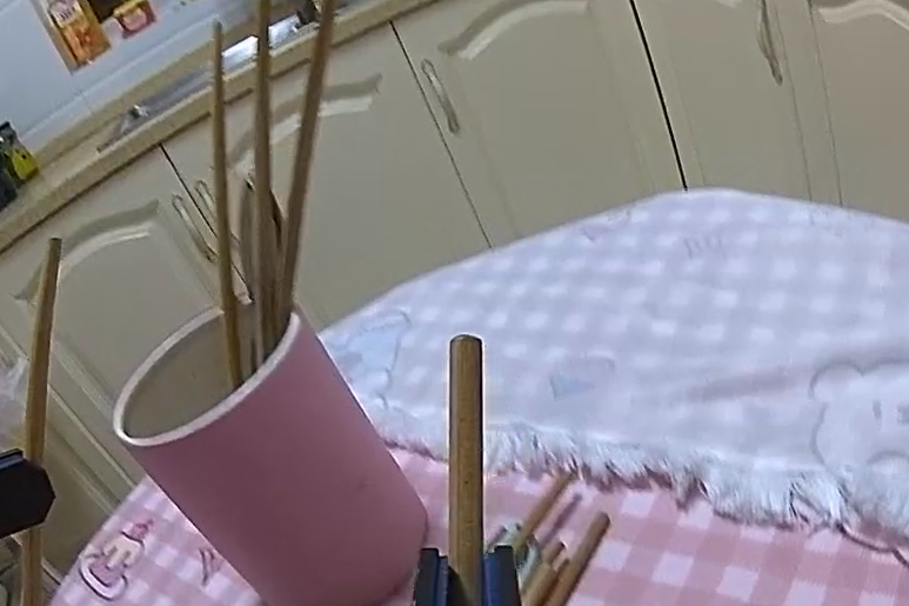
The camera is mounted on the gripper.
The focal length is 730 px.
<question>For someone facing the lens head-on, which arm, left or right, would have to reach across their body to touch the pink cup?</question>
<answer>left</answer>
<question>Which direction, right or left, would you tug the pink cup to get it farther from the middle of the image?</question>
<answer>left</answer>
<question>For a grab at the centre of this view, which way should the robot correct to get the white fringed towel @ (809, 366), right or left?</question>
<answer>right</answer>
